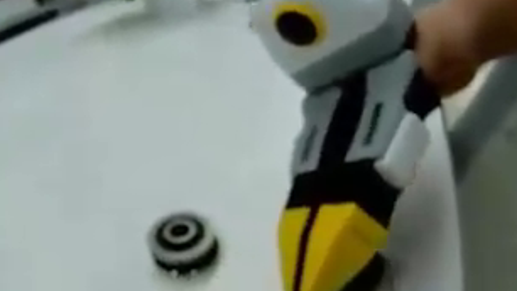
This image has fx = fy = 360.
### Width of the small metal wheel located at x=181, y=239 please. Measure in centimetres. No need to be exact.
4 cm

